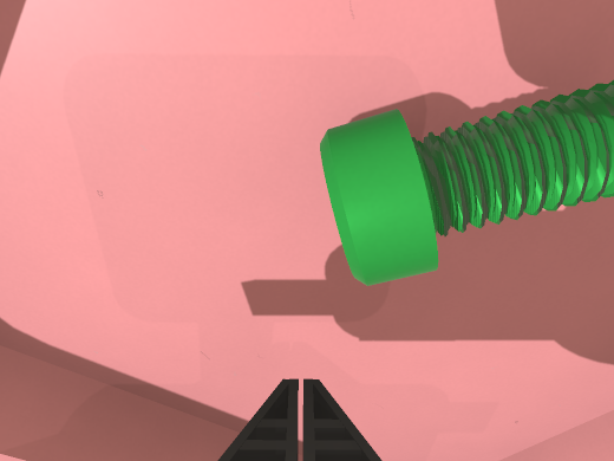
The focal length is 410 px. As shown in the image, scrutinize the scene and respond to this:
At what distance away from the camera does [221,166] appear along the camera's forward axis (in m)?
0.073

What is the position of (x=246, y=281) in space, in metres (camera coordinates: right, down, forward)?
(-0.013, 0.011, 0.089)

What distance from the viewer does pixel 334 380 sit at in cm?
11.2

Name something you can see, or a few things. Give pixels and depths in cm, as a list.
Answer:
- bolt [495,171]: 5.4 cm
- tray [219,248]: 8.4 cm

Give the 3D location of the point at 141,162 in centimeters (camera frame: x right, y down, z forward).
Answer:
(-2.9, -1.2, 7.2)

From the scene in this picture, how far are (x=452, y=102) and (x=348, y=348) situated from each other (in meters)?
0.064

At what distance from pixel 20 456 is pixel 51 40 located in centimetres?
8.7

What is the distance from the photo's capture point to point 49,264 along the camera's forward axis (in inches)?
3.36

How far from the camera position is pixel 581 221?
81 millimetres

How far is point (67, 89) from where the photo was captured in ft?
0.212

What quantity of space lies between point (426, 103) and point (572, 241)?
0.046m

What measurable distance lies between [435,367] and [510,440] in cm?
5.2

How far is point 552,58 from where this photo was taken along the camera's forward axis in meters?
0.063

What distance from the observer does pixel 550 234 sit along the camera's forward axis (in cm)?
8.3

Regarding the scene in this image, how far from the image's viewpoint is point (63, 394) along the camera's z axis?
0.335ft
